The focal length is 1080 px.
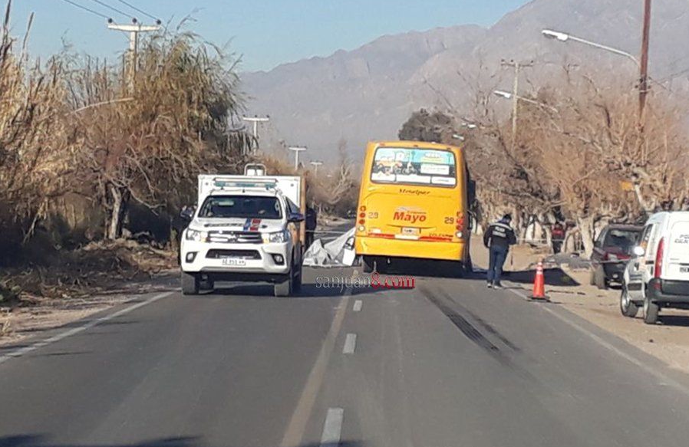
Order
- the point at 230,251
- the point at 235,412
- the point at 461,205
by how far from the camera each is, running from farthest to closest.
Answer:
the point at 461,205
the point at 230,251
the point at 235,412

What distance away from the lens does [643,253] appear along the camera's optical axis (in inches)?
770

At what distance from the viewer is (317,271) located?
98.2ft

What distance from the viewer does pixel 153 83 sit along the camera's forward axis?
111ft

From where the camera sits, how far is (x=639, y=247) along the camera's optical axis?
19.9 m

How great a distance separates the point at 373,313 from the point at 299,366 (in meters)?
6.40

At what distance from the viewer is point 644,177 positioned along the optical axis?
2852 cm

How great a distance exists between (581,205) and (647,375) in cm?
2751

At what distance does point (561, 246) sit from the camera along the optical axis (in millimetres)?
54513

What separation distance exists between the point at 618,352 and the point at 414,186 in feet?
40.0

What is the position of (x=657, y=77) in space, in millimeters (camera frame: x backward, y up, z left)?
(-32336, 4361, -9375)

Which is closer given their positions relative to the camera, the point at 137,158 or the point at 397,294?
the point at 397,294

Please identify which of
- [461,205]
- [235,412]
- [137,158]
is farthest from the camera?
[137,158]

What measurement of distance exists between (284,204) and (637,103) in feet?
44.5

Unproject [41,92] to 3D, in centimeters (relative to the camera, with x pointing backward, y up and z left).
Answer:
(-1975, 241, 558)

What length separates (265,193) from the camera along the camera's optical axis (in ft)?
68.7

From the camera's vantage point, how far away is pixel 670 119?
30.4m

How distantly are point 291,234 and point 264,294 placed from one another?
149 cm

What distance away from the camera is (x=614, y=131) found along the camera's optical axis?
29.0 metres

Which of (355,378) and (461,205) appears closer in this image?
(355,378)

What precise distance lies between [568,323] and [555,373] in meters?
6.18

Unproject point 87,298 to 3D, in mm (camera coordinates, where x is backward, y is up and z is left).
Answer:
(-20056, -1404, 4806)

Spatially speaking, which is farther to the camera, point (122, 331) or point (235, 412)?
point (122, 331)
